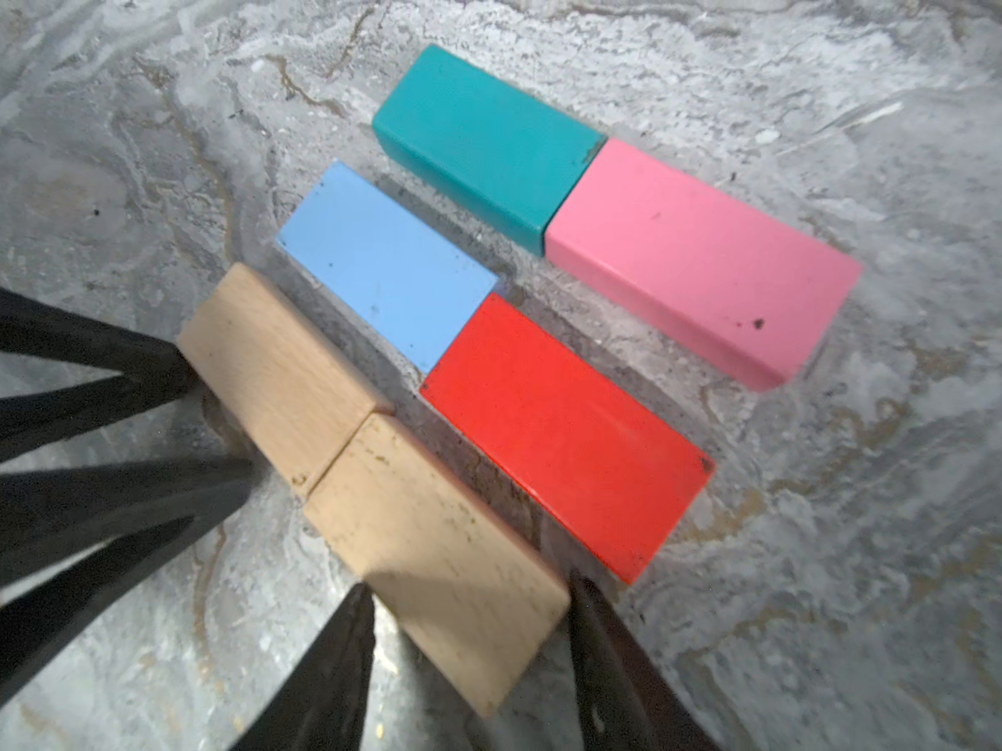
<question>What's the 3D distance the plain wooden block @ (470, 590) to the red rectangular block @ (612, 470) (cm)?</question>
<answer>4.4cm</answer>
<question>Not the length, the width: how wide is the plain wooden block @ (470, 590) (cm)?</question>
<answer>3.3cm</answer>
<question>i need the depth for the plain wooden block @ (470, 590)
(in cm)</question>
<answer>10.0cm</answer>
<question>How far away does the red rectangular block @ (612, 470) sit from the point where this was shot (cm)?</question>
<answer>8.7cm</answer>
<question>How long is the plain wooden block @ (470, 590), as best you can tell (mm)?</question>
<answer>64mm</answer>
